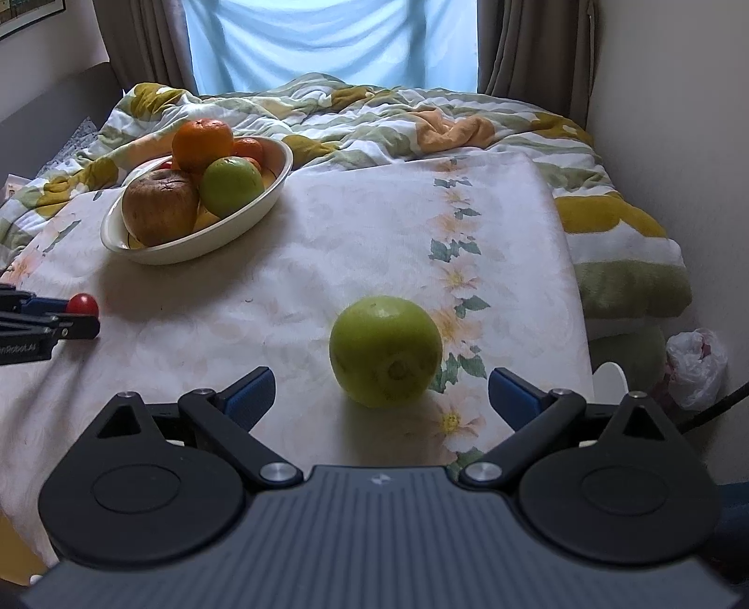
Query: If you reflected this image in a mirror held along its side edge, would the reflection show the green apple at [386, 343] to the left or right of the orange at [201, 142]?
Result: left
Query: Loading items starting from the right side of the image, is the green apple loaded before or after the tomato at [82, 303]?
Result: before
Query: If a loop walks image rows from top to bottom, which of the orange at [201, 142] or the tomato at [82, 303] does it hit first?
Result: the orange
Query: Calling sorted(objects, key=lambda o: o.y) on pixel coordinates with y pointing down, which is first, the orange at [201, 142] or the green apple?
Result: the orange
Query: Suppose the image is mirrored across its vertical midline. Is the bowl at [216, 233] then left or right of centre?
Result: right
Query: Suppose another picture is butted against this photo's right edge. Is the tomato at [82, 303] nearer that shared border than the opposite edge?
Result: no
